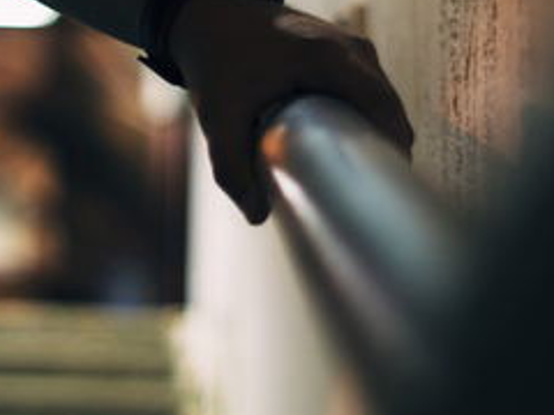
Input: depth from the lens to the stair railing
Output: 83.2cm
